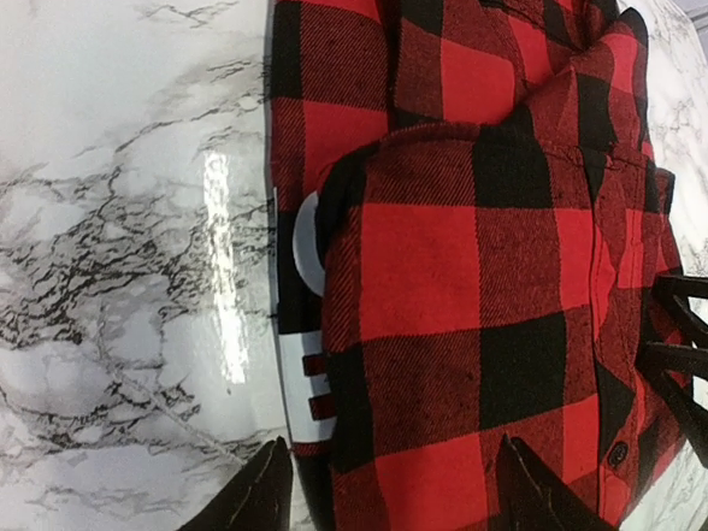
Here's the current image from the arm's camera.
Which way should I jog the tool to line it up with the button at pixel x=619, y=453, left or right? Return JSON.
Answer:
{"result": "right"}
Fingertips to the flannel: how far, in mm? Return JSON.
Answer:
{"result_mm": 127}
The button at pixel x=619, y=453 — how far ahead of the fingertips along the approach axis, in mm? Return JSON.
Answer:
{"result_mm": 37}
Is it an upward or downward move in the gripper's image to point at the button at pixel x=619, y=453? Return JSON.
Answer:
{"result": "down"}
